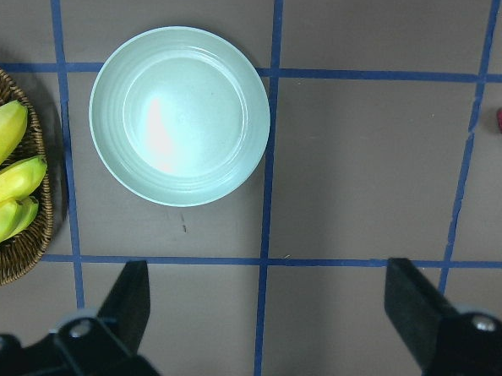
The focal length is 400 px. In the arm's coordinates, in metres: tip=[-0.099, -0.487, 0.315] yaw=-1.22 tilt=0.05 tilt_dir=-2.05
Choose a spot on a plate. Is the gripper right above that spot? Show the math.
Plate: pixel (179, 106)
Where the gripper would land: (244, 141)
Gap right in the image ≈ -0.073 m
Gap up in the image ≈ 0.041 m
Image right, in the arm's axes = (cos(yaw), sin(yaw)) = (cos(-1.22), sin(-1.22)) = (0.344, -0.939)
Image up, in the arm's axes = (-sin(yaw), cos(yaw)) = (0.939, 0.344)
Move = gap right × image right + gap up × image up = -0.073 × (0.344, -0.939) + 0.041 × (0.939, 0.344) = (0.013, 0.083) m
New position = tip + move = (-0.099, -0.487) + (0.013, 0.083) = (-0.086, -0.404) m
Distance to move = √(0.013² + 0.083²) = 0.084 m
Lined up (within 0.02 m)? 0.084 ≥ 0.02, so no
